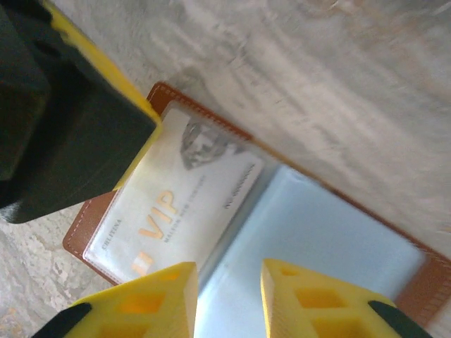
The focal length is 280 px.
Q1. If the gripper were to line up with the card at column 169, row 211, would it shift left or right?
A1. left

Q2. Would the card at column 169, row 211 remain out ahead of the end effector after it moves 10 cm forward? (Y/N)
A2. N

